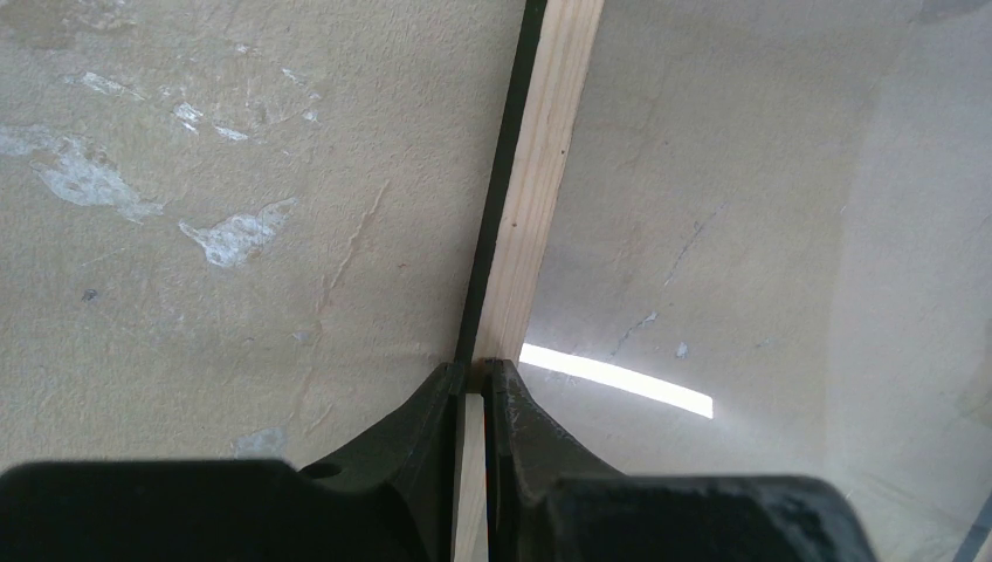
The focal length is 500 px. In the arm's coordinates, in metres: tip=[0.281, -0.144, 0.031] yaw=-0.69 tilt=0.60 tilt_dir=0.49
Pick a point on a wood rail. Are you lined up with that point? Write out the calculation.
Wood rail: at (531, 212)
Spot straight below the gripper: (465, 346)
Error right in the picture ≈ 0.014 m
Error up in the picture ≈ 0.047 m
Picture right, in the arm's axes = (cos(yaw), sin(yaw)) = (cos(-0.69), sin(-0.69)) = (0.771, -0.637)
Picture up, in the arm's axes = (-sin(yaw), cos(yaw)) = (0.637, 0.771)
Move = error right · picture right + error up · picture up = 0.014 · (0.771, -0.637) + 0.047 · (0.637, 0.771) = (0.041, 0.027) m
Goal = tip + move = (0.281, -0.144) + (0.041, 0.027) = (0.322, -0.117) m
Distance to move = √(0.041² + 0.027²) = 0.049 m
Lined up (within 0.02 m)? 0.049 ≥ 0.02, so no
